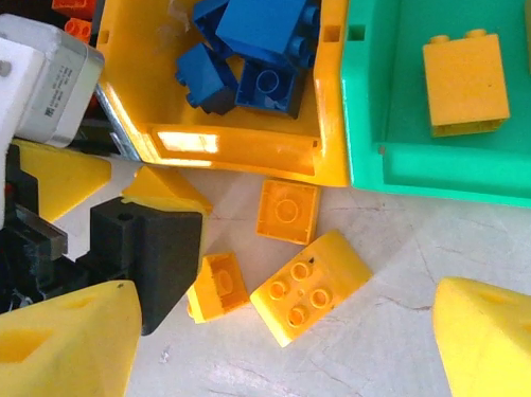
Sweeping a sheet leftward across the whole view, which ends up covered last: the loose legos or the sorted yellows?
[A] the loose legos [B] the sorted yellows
[A]
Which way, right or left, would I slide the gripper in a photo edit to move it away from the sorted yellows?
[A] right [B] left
[B]
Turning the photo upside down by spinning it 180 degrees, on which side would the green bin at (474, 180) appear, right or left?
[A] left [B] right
[A]
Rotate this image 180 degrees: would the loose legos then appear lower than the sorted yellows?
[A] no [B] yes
[A]
